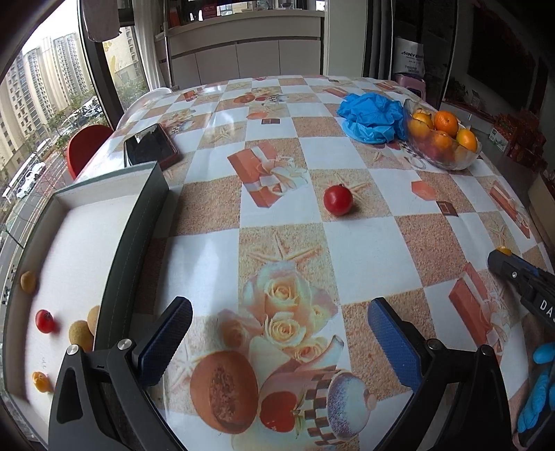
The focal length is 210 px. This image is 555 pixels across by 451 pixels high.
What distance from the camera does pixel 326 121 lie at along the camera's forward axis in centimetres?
26.5

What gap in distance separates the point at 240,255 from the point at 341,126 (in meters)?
0.23

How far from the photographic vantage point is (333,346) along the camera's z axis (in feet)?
0.36

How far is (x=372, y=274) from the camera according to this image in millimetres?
135

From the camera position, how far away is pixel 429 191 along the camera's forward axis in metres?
0.18

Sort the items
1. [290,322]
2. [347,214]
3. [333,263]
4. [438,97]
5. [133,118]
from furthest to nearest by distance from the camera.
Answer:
1. [438,97]
2. [133,118]
3. [347,214]
4. [333,263]
5. [290,322]

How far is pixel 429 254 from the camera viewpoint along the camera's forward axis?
140 mm

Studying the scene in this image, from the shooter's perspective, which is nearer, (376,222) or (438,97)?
(376,222)

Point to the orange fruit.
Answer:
[503,250]

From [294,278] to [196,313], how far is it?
0.07 meters

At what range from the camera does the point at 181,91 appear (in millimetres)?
435

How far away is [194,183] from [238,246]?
9.4 centimetres

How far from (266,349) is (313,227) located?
93 millimetres

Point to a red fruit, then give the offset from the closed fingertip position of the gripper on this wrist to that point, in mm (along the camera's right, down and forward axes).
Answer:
(337, 200), offset (43, -62, 22)

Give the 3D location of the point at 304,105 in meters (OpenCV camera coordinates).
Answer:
(0.040, -0.216, 0.304)

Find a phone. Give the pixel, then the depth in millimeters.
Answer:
(151, 146), 242 millimeters

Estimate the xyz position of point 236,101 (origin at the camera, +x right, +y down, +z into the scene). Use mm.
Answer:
(-80, -252, 334)

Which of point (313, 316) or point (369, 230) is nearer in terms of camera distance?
point (313, 316)

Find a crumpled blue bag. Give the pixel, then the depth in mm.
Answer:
(369, 116), 225 mm

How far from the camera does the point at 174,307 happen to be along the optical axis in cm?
9.3

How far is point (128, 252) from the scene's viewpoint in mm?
125

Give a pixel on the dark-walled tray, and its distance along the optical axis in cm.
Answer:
(139, 222), 14.0 cm
